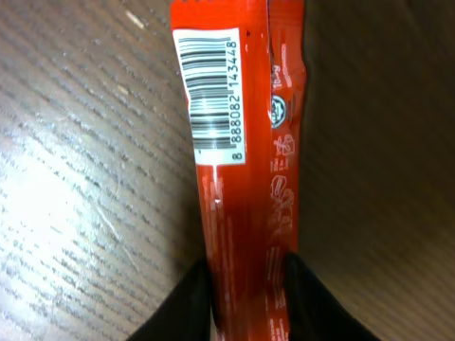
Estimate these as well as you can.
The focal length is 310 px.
How far do the arm's fingertips sit from the white printed label at (209, 53)?
1) 18.9 centimetres
2) 6.6 centimetres
3) 11.2 centimetres
2
What two moves in the plane normal to the approach direction would put the TCP in line with the packet at (238, 36)?
1) 0.0 centimetres to the right; 7.0 centimetres up
2) 0.0 centimetres to the right; 7.0 centimetres down
1
Tell me the distance between the camera and the packet at (238, 36).
1) 3.1 centimetres
2) 6.8 centimetres
3) 1.4 centimetres
2
